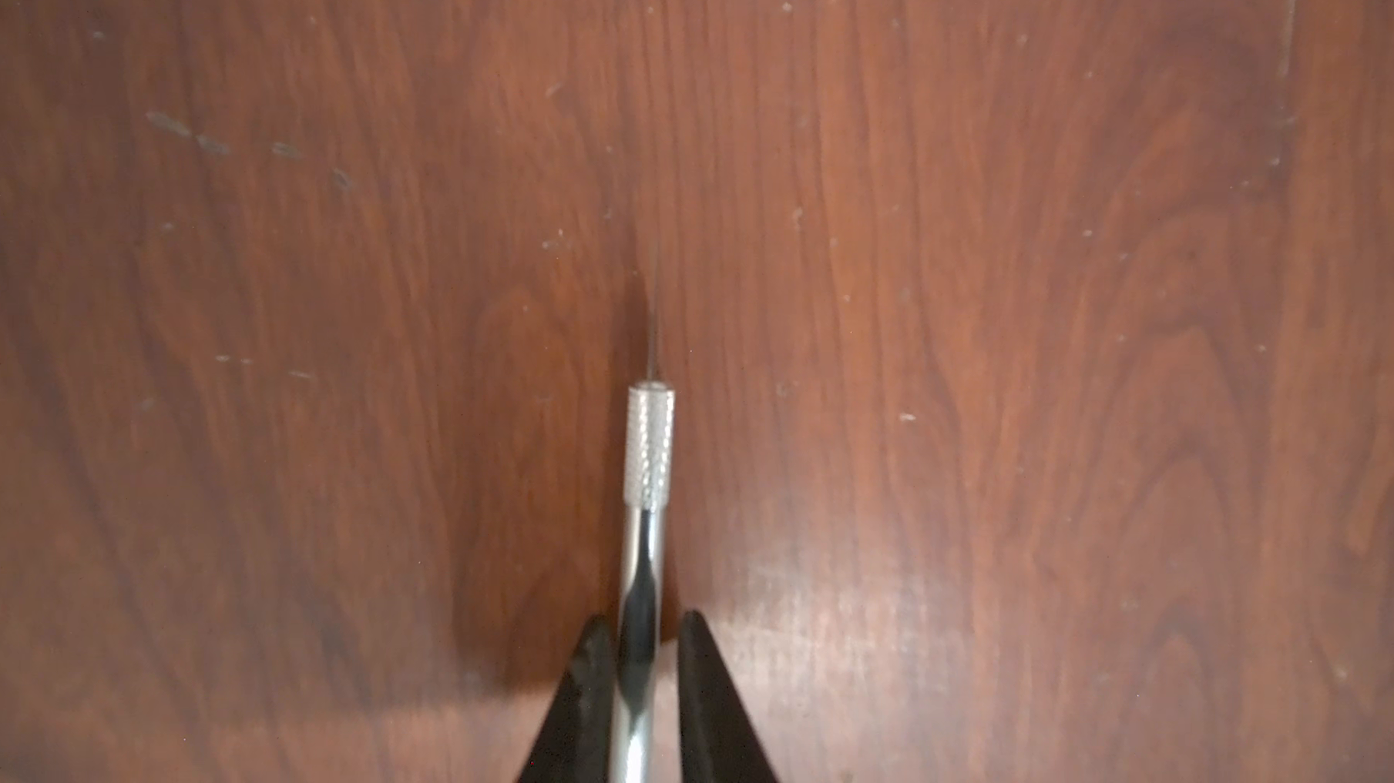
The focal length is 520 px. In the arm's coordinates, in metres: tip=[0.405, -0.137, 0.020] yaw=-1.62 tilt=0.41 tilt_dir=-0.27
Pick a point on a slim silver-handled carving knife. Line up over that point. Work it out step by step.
Slim silver-handled carving knife: at (646, 499)
Spot straight below the gripper: (648, 629)
Error right in the picture ≈ 0.000 m
Error up in the picture ≈ 0.023 m
Picture right, in the arm's axes = (cos(yaw), sin(yaw)) = (cos(-1.62), sin(-1.62)) = (-0.049, -0.999)
Picture up, in the arm's axes = (-sin(yaw), cos(yaw)) = (0.999, -0.049)
Move = error right * picture right + error up * picture up = 0.000 * (-0.049, -0.999) + 0.023 * (0.999, -0.049) = (0.023, -0.001) m
Target = tip + move = (0.405, -0.137) + (0.023, -0.001) = (0.428, -0.138) m
Length of the move = sqrt(0.023^2 + (-0.001)^2) = 0.023 m
Lined up to begin with (within 0.02 m)? 0.023 >= 0.02, so no
